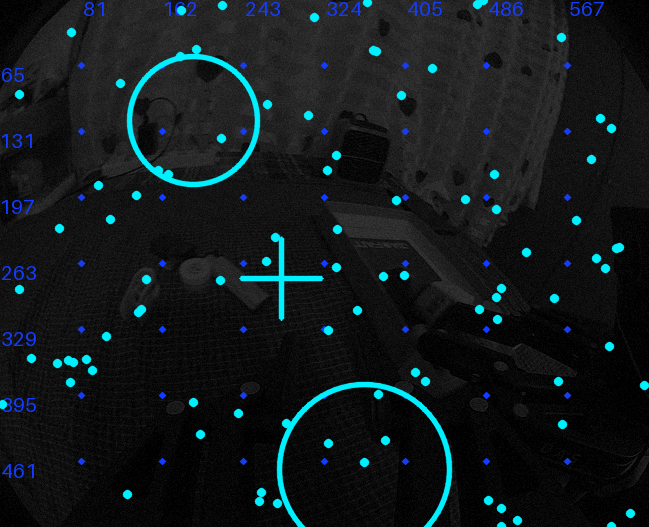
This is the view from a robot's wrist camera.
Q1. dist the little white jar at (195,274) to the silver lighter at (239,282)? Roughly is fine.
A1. approx. 39 mm

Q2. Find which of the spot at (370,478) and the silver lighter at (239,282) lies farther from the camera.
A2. the silver lighter at (239,282)

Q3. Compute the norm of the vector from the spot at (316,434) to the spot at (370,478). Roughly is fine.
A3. approx. 47 mm

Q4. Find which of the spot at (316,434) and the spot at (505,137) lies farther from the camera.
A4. the spot at (505,137)

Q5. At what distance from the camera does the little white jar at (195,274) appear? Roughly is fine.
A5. approx. 184 mm

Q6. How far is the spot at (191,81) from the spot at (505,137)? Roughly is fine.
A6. approx. 919 mm

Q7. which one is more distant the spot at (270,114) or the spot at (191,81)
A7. the spot at (270,114)

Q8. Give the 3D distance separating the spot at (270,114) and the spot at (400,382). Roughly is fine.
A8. approx. 575 mm

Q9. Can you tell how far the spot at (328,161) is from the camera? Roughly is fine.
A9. approx. 428 mm

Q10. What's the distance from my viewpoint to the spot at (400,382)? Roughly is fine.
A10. approx. 78 mm

